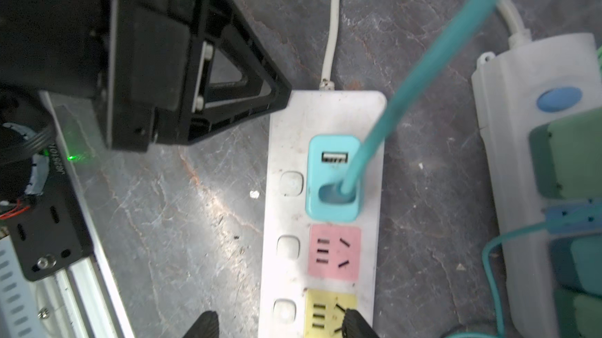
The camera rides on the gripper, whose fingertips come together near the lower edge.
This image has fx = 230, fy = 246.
lateral delta fingertips to the teal plug at column 333, row 178
Give it in m. Use a full sentence. -> The sideways correction needed to align the end effector with the teal plug at column 333, row 178 is 0.027 meters to the right.
lateral delta fingertips to the white power strip at column 285, row 213
Give it in m. Use a full sentence. -> The sideways correction needed to align the end effector with the white power strip at column 285, row 213 is 0.005 meters to the right.
Report the white power strip at column 285, row 213's offset above or below the gripper's aim line in the gripper frame. Give it in m. Use a full sentence. -> From the hand camera's perspective, the white power strip at column 285, row 213 is offset from the gripper centerline by 0.006 meters up.
how far is the teal plug at column 333, row 178 in front of gripper along the direction its pointing
Give it in m. Use a full sentence. -> The axial distance from the jaws to the teal plug at column 333, row 178 is 0.041 meters.
